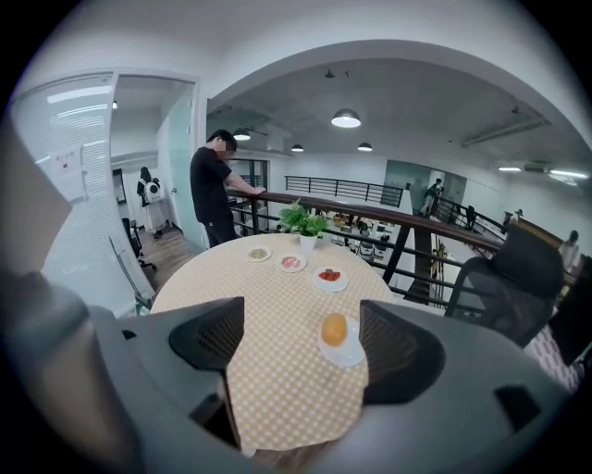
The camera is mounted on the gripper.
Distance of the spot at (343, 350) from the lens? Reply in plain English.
Looks like 31 cm.
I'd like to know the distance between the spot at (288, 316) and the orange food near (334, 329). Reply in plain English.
16 cm
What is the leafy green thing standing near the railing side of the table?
It is a potted plant in a white pot.
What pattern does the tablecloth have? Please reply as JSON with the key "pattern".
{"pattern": "checkered"}
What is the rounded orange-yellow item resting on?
It is resting on a white plate on the table.
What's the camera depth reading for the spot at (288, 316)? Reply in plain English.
Looks like 42 cm.
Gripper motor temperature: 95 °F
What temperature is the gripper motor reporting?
The gripper motor is reporting 95 °F.
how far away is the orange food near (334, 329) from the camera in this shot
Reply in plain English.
About 33 cm from the camera.
